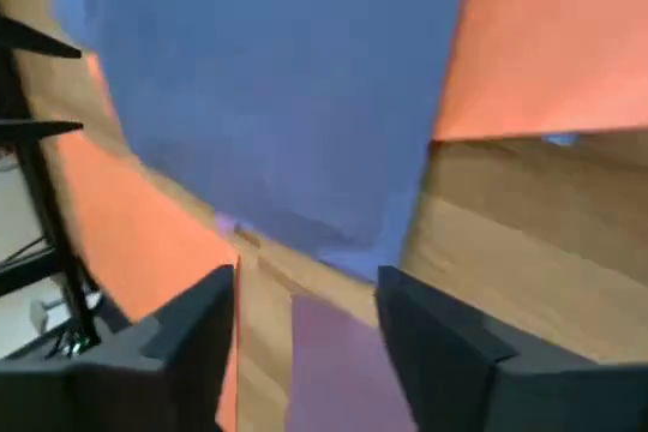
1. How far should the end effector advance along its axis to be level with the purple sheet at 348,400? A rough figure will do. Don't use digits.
seven centimetres
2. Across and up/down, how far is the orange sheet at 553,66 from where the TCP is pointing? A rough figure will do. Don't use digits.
six centimetres to the right, then six centimetres up
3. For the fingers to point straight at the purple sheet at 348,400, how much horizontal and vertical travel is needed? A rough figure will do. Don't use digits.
three centimetres to the right, then eleven centimetres down
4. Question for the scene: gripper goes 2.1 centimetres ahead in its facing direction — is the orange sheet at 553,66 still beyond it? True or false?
false
